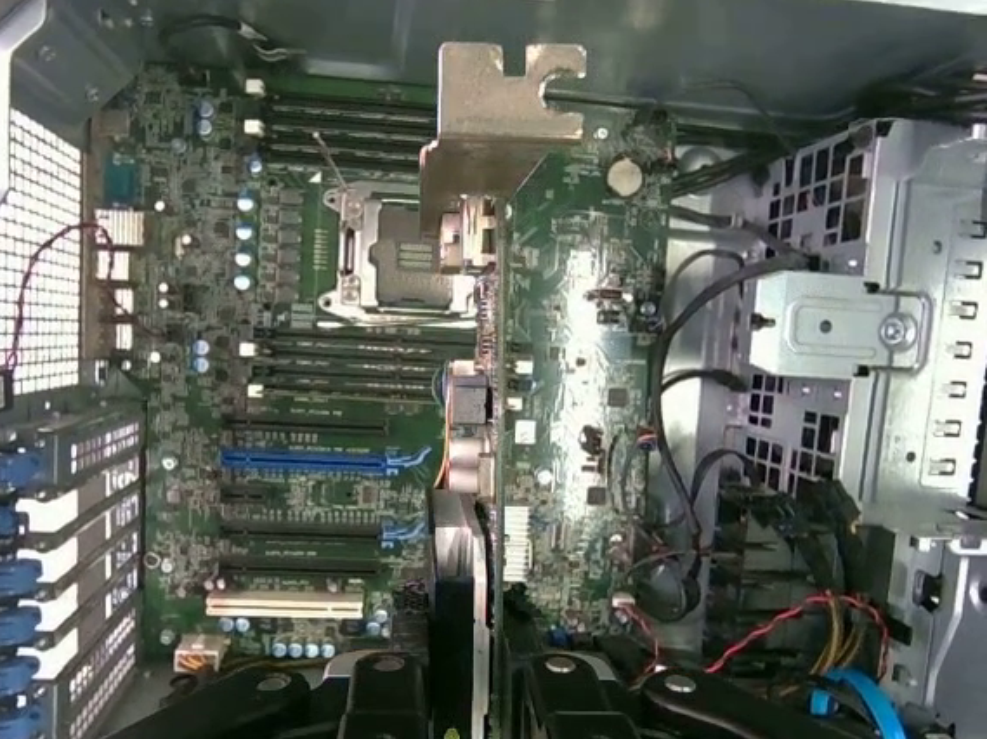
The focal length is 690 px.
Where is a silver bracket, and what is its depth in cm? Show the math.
Location: (823, 325)
Opposite edges: (837, 379), (845, 275)
Apparent span = √((845 - 837)² + (379 - 275)²) = 104 px
Physical span ≈ 4.8 cm
Distance = focal length × physical span / apparent span = 690 × 4.8 / 104 = 31.8 cm
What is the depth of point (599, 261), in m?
0.384
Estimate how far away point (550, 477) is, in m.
0.393
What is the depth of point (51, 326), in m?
0.299
